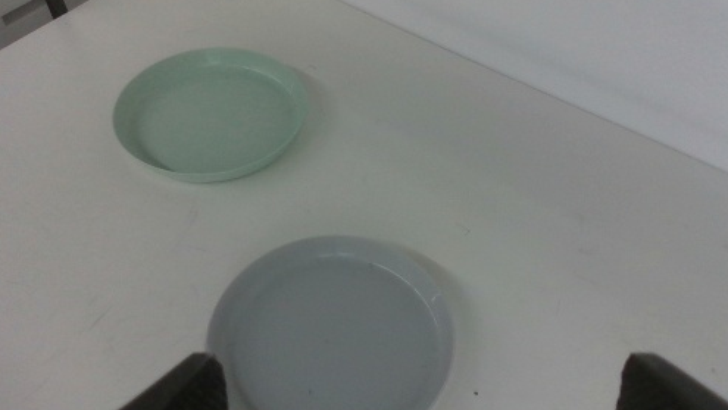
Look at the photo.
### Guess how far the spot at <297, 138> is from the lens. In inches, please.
25.5

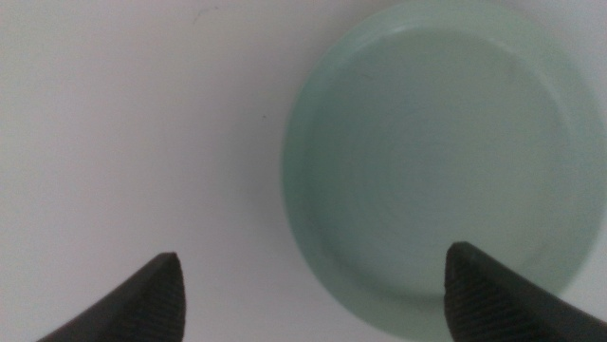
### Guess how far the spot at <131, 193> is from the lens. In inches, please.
9.0

